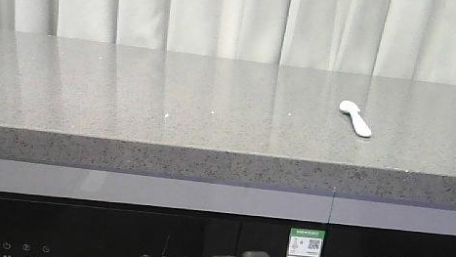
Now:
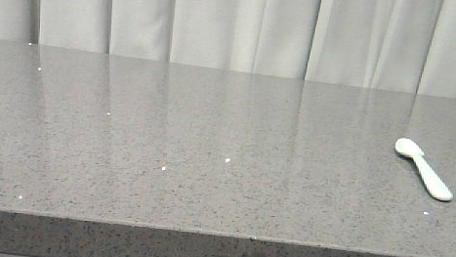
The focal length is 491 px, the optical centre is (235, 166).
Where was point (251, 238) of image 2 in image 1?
[226, 151]
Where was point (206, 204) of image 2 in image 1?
[196, 134]
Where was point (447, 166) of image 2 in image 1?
[377, 119]
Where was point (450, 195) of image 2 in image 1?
[370, 134]
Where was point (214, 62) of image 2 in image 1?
[203, 50]
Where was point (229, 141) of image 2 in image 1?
[214, 102]
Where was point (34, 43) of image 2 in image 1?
[53, 35]
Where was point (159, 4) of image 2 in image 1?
[157, 2]
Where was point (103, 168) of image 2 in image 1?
[124, 114]
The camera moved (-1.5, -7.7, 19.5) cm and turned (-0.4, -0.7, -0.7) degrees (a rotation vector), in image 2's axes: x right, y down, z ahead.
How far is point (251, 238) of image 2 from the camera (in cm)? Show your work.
Match in image 1: (226, 151)
Lens distortion: small
Corrected for the turn = (226, 151) rotated by (0.4, 0.7, 0.7) degrees = (232, 147)
Disparity in y = 147 − 238 = -91 px
Pixels from centre = 147 − 166 = -19 px
Depth = (focal length × move down − pixels from centre × move ahead) ÷ disparity = (491 × (-7.7) − (-19) × 19.5) ÷ (-91) = (-3780.7 − (-370.5)) ÷ (-91) = -3410.2 ÷ (-91) = 37.5 cm
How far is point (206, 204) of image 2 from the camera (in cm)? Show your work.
Match in image 1: (196, 134)
Lens distortion: small
Corrected for the turn = (196, 134) rotated by (0.4, 0.7, 0.7) degrees = (202, 130)
Disparity in y = 130 − 204 = -74 px
Pixels from centre = 130 − 166 = -36 px
Depth = (focal length × move down − pixels from centre × move ahead) ÷ disparity = (491 × (-7.7) − (-36) × 19.5) ÷ (-74) = (-3780.7 − (-702)) ÷ (-74) = -3078.7 ÷ (-74) = 41.6 cm
